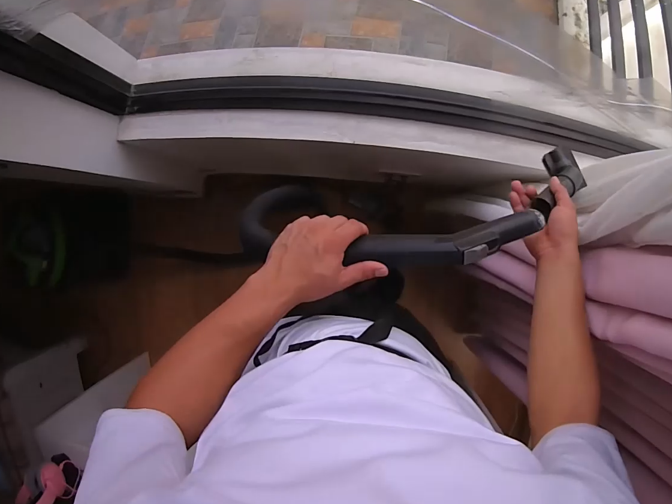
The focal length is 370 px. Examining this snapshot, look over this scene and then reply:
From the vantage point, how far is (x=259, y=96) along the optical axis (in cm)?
71.1

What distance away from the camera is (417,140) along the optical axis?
700mm

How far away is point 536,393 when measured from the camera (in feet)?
1.19

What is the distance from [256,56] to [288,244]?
521 millimetres

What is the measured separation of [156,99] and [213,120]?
17.6cm

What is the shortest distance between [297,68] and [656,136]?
2.482 feet

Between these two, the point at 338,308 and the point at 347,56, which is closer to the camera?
the point at 338,308

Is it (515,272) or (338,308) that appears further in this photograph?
(515,272)

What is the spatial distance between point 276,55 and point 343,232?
0.51 metres

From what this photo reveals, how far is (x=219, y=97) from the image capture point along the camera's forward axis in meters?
0.71

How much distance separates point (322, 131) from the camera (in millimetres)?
711

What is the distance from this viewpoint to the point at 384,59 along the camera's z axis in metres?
0.69

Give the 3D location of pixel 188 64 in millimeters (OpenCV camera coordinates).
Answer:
(-358, -413, 713)

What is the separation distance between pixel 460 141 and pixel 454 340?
0.82 metres

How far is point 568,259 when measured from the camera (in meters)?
0.42

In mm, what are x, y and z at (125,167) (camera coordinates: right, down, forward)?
(-569, -218, 845)

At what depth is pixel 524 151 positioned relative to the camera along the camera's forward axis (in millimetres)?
674

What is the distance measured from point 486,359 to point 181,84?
1.23 meters

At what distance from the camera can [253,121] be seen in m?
0.71

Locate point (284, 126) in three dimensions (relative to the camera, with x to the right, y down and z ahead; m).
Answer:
(-0.112, -0.249, 0.712)
